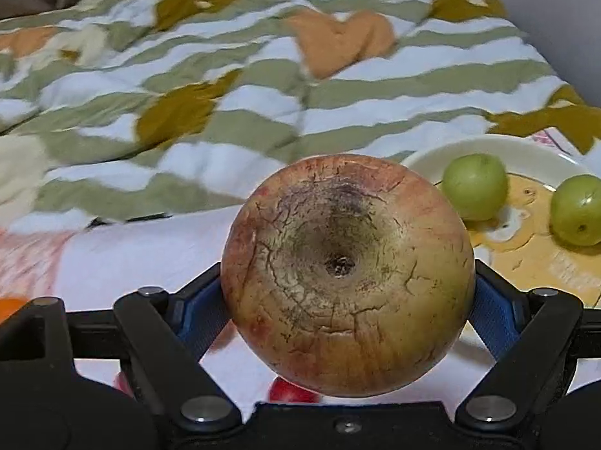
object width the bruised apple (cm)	6.4
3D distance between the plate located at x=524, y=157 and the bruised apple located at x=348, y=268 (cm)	32.4
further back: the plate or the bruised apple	plate
